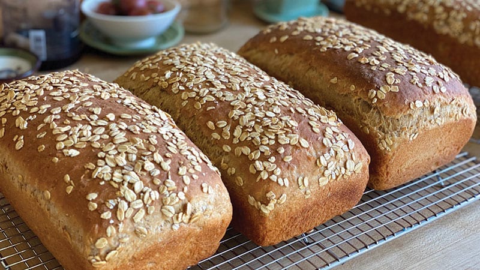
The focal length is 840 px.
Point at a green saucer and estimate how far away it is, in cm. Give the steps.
Position in the image: (116, 50)
Endpoints: (80, 38), (179, 40)
Size in pixels = sqrt((179 - 80)**2 + (40 - 38)**2) = 99 px
True size ~ 15.3 cm
Distance from the camera = focal length * true size / size in pixels = 840 * 15.3 / 99 = 129.8 cm
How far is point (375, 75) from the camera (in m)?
0.97
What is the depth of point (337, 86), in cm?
98.2
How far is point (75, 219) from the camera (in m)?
0.80
